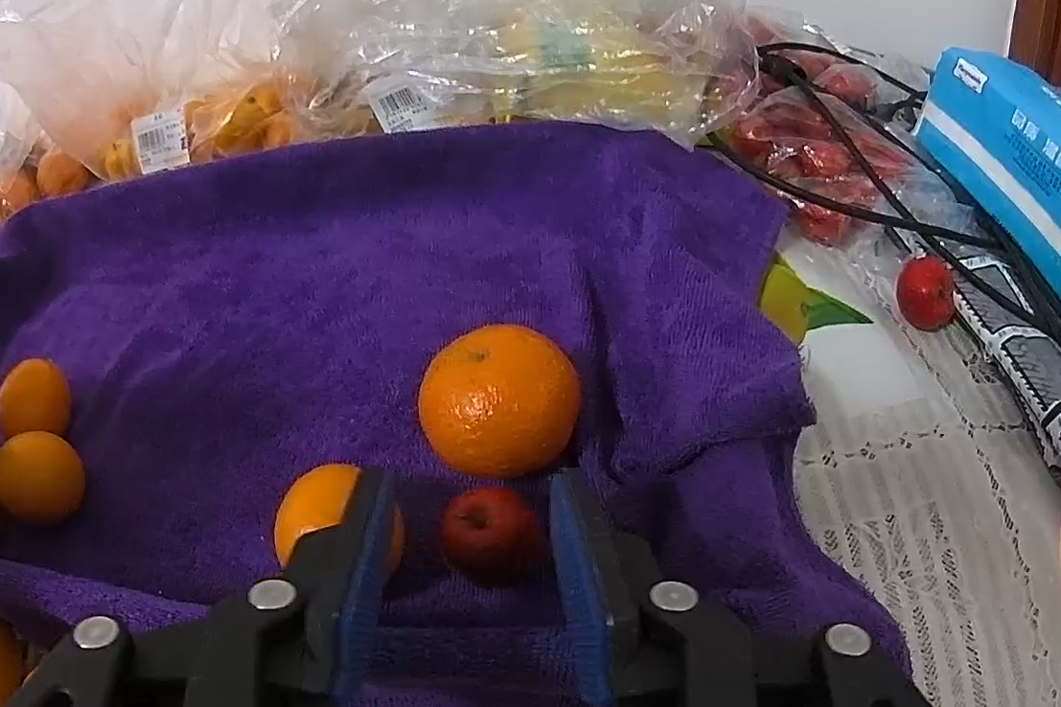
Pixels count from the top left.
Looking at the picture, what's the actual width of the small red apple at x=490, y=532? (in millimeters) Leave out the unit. 23
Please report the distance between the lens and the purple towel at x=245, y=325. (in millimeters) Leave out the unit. 217
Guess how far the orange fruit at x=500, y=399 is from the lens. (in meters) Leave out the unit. 0.142
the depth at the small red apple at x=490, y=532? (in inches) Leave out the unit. 5.0
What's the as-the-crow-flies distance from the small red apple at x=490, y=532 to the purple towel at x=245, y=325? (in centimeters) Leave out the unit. 13.6
